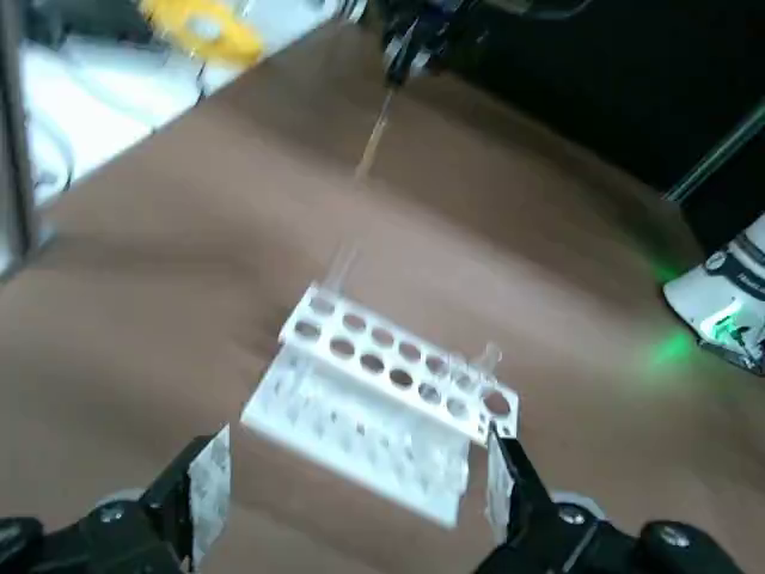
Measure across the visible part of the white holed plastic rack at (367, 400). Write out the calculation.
Actual size ≈ 22.0 cm
Opposite edges: (279, 352), (469, 445)
Size in the image = √((469 - 279)² + (445 - 352)²) = 212 px
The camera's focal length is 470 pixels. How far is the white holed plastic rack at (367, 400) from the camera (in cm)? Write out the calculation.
Distance = focal length · actual size / size in the image = 470 · 22.0 / 212 = 48.8 cm
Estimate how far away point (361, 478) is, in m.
0.421
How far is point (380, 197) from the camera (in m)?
0.758
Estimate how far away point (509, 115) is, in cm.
135.7
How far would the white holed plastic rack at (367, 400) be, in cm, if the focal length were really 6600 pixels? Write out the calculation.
Distance = focal length · actual size / size in the image = 6600 · 22.0 / 212 = 684.9 cm
